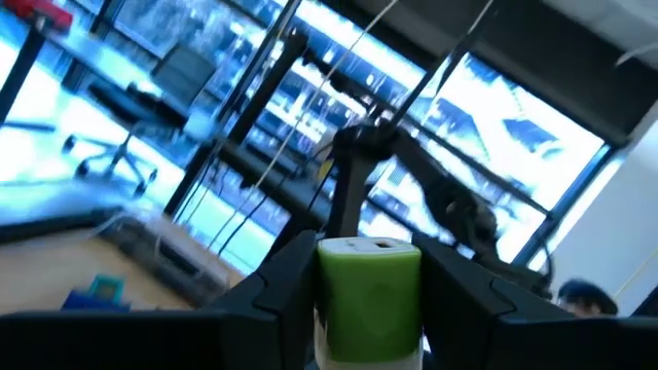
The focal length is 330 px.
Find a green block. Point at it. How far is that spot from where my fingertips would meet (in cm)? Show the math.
Where the fingertips would meet: pixel (363, 246), depth ~ 11.0 cm
Green block: pixel (369, 269), depth ~ 8.5 cm
Forward = object depth - fingertip depth = 8.5 - 11.0 = -2.5 cm
Right of the fingertips ~ -0.1 cm
Down from the fingertips ~ 0.2 cm
Straight-line distance = sqrt(forward**2 + right**2 + down**2) = sqrt((-2.5)**2 + (-0.1)**2 + 0.2**2) = 2.5 cm
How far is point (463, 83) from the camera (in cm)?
308.0
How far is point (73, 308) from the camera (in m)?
0.35
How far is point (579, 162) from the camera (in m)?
3.02
